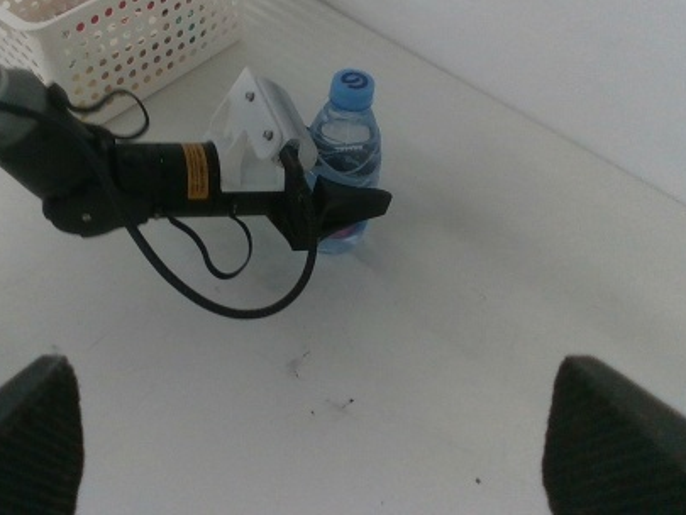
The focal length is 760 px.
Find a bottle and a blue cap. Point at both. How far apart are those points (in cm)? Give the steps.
Bottle: at (344, 127), depth: about 56.5 cm
Blue cap: at (351, 83), depth: about 55.3 cm
Difference in the image plane: about 3.1 cm
Depth difference = 56.5 - 55.3 = 1.2 cm
Total distance = sqrt(difference in the image plane^2 + depth difference^2) = sqrt(3.1^2 + 1.2^2) = 3.3 cm
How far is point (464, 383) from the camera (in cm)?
59.1
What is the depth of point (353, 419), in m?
0.569
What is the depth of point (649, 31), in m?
0.638
